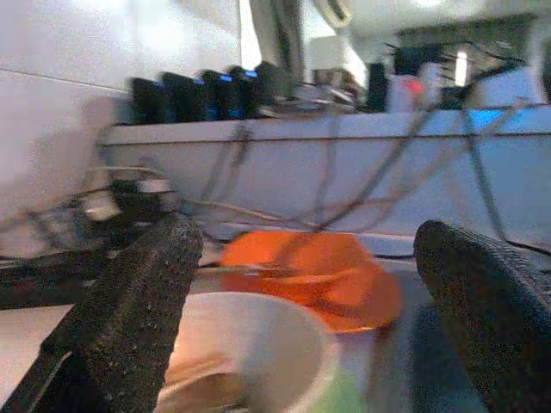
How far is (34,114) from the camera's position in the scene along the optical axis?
64.0cm

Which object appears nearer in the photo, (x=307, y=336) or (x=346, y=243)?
(x=307, y=336)

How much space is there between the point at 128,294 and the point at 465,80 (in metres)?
0.576

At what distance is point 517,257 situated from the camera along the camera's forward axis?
0.070 m

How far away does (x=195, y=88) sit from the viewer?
0.726m

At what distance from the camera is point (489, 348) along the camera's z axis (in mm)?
69

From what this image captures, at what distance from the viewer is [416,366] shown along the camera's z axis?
1.031 ft

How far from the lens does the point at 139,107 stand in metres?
0.764

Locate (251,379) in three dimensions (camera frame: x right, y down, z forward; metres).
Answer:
(-0.020, 0.133, 0.263)

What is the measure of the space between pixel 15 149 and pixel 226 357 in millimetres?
589

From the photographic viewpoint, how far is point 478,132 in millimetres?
477

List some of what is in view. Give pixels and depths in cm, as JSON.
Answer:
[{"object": "white cup", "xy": [259, 345], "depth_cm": 27.8}]

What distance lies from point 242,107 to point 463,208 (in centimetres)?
43.6

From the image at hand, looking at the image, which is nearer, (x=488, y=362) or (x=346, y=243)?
(x=488, y=362)

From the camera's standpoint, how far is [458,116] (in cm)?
48.0

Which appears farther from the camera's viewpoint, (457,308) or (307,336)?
(307,336)

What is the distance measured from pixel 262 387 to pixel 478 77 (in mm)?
477

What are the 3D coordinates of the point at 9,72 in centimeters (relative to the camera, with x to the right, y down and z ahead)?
(-46.7, -23.0, 60.0)
